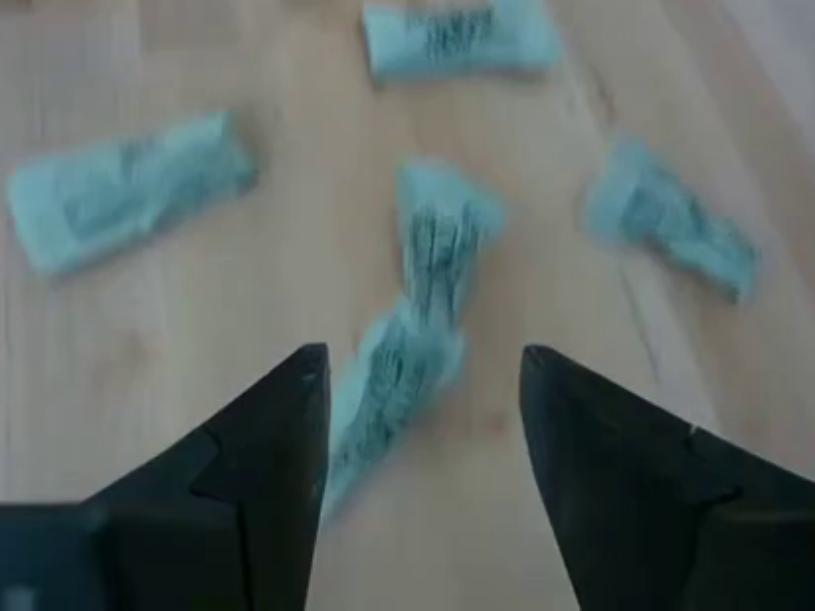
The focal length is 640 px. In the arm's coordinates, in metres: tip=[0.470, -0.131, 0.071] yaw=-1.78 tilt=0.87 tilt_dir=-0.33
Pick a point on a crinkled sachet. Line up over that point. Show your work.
Crinkled sachet: pixel (414, 305)
Going straight down, the gripper lands at: (393, 428)
Offset right in the picture ≈ 0.007 m
Offset up in the picture ≈ 0.031 m
Picture right, in the arm's axes = (cos(yaw), sin(yaw)) = (cos(-1.78), sin(-1.78)) = (-0.208, -0.978)
Picture up, in the arm's axes = (-sin(yaw), cos(yaw)) = (0.978, -0.208)
Move = offset right × picture right + offset up × picture up = 0.007 × (-0.208, -0.978) + 0.031 × (0.978, -0.208) = (0.029, -0.013) m
Target = tip + move = (0.470, -0.131) + (0.029, -0.013) = (0.499, -0.144) m
Distance to move = √(0.029² + (-0.013)²) = 0.032 m
Already lined up (within 0.02 m)? 0.032 ≥ 0.02, so no
